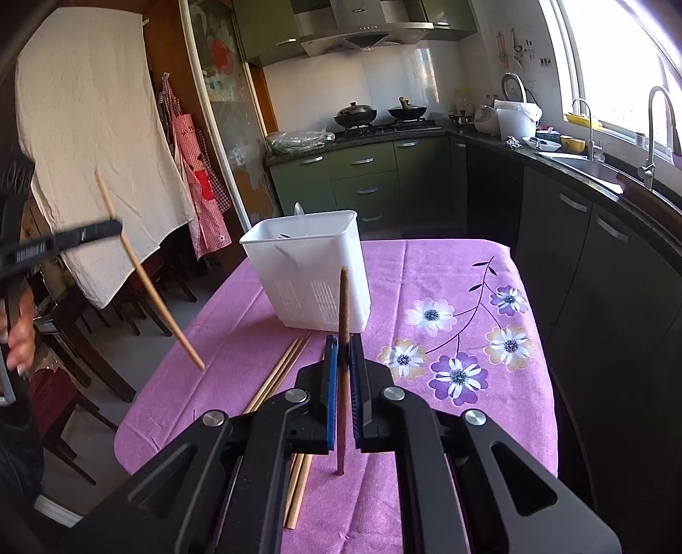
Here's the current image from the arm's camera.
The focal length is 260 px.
Q1. Of the surface at (x=458, y=221) and the surface at (x=519, y=471), which is a longer way from the camera?
A1. the surface at (x=458, y=221)

Q2. I want to know how far the surface at (x=143, y=422) is from the camera.
A2. approximately 283 millimetres

Q3. Quick check: how far is the surface at (x=172, y=414) from the surface at (x=519, y=471)?
A3. approximately 415 millimetres

Q4. Checking: how far is the surface at (x=172, y=414) from my camera right now?
A4. approximately 295 millimetres

